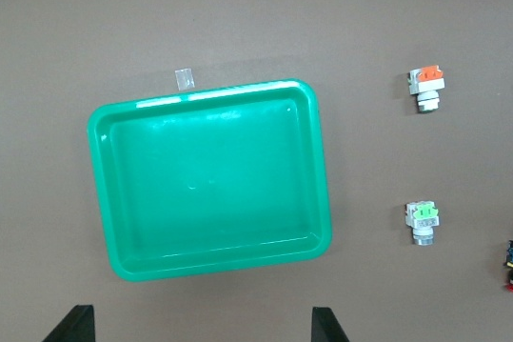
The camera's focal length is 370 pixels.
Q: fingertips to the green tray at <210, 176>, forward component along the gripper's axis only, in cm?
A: 40.5
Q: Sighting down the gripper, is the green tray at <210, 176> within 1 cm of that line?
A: Nope
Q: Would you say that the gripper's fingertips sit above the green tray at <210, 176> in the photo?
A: Nope
